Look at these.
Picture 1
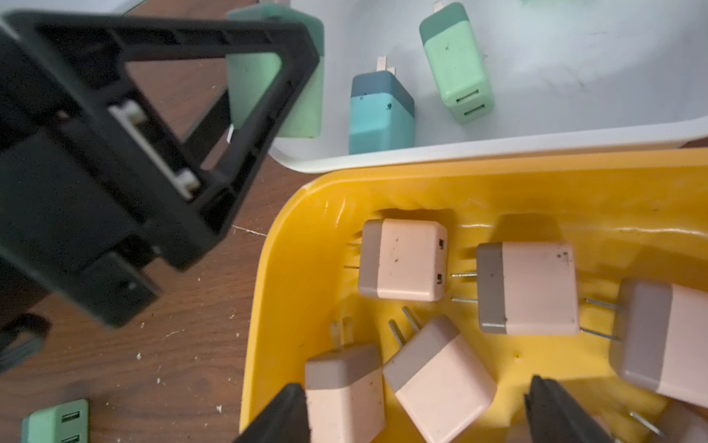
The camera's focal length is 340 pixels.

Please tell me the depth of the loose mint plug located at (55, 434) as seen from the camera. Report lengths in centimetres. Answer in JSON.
{"value_cm": 34}

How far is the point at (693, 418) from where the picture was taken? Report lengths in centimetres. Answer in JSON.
{"value_cm": 11}

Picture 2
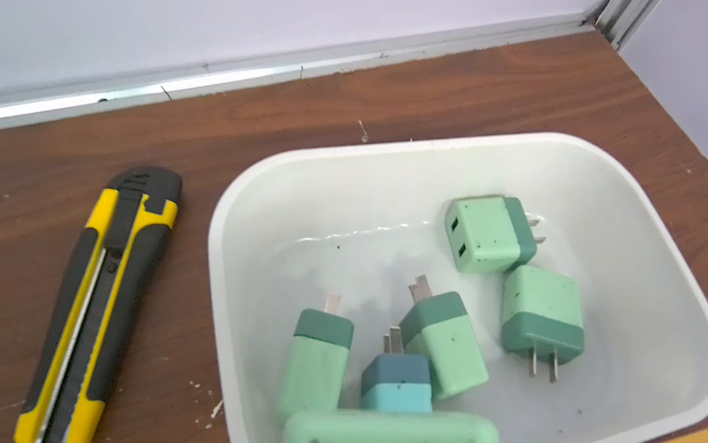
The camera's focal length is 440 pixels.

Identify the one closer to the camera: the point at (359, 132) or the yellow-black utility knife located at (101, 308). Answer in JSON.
{"value": "yellow-black utility knife located at (101, 308)"}

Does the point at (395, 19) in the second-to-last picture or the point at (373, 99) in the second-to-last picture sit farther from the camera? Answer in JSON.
{"value": "point at (395, 19) in the second-to-last picture"}

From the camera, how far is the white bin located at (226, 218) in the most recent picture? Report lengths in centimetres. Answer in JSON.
{"value_cm": 20}

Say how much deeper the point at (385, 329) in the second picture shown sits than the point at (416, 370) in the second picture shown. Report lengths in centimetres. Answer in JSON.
{"value_cm": 5}

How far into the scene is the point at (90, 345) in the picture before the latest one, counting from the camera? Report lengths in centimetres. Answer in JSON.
{"value_cm": 38}

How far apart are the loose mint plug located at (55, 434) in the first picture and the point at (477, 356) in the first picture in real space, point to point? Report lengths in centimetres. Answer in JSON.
{"value_cm": 37}

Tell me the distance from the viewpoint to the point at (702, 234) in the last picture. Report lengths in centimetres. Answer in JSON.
{"value_cm": 34}

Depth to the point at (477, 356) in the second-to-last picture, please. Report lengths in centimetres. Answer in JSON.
{"value_cm": 18}

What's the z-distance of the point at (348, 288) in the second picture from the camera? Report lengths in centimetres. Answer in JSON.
{"value_cm": 26}

